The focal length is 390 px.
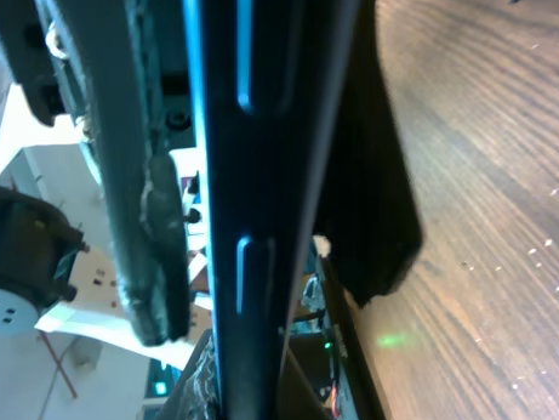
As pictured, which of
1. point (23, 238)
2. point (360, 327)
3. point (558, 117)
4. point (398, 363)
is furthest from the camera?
point (360, 327)

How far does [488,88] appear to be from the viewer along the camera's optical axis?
212 millimetres

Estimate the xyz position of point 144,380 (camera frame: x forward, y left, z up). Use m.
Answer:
(3.434, 1.200, -1.516)

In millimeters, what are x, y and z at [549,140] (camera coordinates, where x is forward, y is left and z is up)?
(175, -117, 30)

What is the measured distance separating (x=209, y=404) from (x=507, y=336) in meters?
0.20

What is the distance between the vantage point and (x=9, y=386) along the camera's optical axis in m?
2.83

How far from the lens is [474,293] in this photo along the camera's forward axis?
0.766ft

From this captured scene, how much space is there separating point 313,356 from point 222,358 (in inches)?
16.73

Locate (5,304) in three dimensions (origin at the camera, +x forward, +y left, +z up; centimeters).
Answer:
(25.9, 18.8, -6.5)

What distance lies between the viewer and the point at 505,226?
0.20m

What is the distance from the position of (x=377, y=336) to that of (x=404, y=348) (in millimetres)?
65

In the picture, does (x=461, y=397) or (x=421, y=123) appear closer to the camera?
(x=461, y=397)

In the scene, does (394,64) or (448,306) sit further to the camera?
(394,64)

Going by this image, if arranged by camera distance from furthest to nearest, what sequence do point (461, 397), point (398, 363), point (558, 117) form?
1. point (398, 363)
2. point (461, 397)
3. point (558, 117)

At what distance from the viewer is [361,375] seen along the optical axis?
17.36 inches

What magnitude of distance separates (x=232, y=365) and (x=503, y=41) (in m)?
0.21

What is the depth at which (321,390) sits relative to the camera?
44.9cm

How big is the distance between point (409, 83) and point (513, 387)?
0.683 ft

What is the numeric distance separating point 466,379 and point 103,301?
269mm

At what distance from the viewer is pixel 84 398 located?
129.64 inches

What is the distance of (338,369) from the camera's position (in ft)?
1.47

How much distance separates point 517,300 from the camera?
0.655 ft

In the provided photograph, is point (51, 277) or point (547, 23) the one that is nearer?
point (547, 23)
